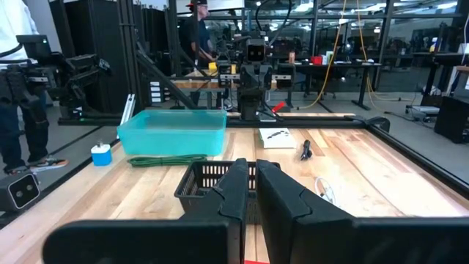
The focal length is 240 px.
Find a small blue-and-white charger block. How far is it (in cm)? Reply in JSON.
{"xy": [101, 156], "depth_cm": 51.6}
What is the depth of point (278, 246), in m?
0.075
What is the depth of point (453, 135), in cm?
273.5
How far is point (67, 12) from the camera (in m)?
3.374
